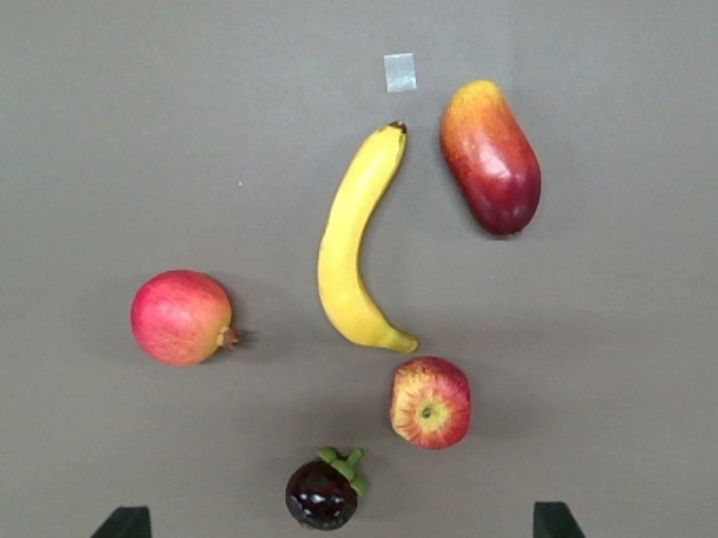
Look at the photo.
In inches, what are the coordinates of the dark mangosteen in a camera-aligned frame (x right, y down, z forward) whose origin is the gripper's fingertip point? (-1.6, 4.6, 14.5)
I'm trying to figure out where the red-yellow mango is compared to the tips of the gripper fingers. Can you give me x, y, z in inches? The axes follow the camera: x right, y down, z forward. (3.5, -5.9, 12.6)
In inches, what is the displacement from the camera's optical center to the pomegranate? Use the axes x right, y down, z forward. (-6.2, 1.3, 19.5)
